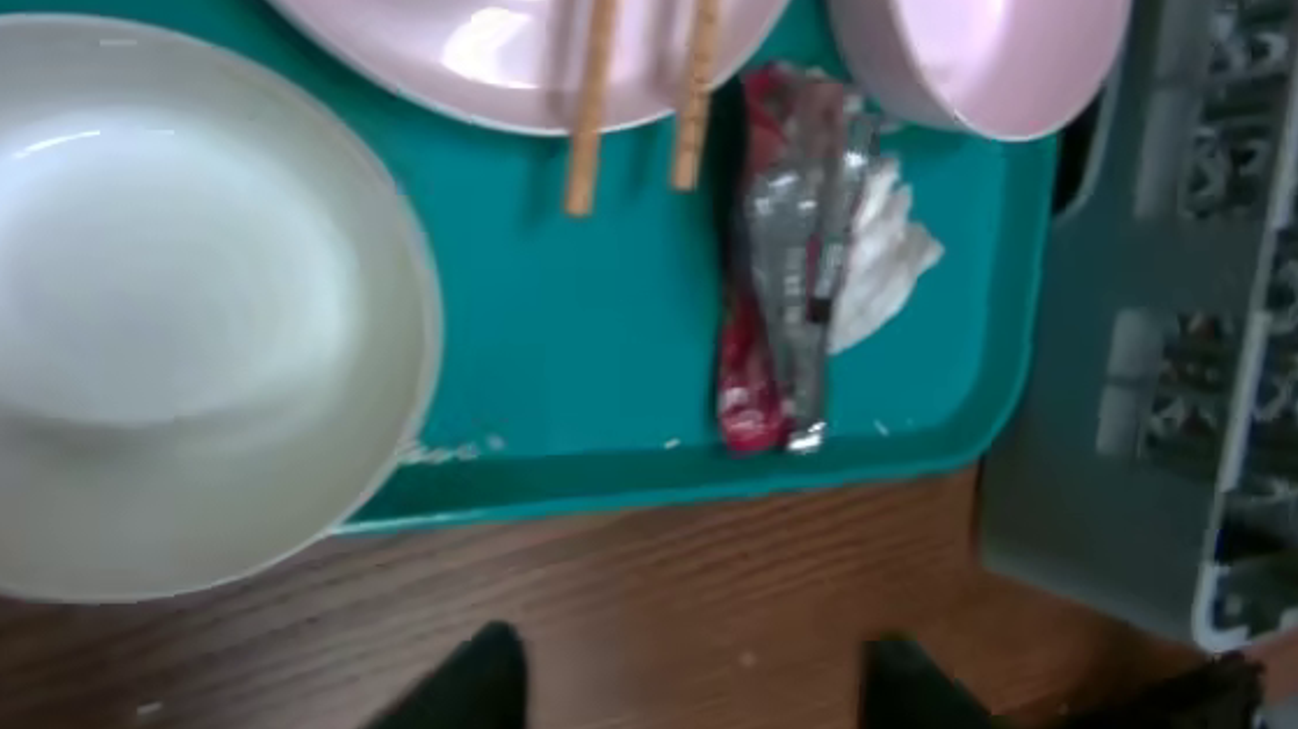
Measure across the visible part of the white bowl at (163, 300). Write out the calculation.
True size ≈ 11.9 cm
Opposite edges: (197, 40), (197, 590)
Size in the image = 590 − 40 = 550 px
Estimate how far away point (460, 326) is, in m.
0.232
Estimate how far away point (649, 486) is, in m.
0.260
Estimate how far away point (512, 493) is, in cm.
23.8
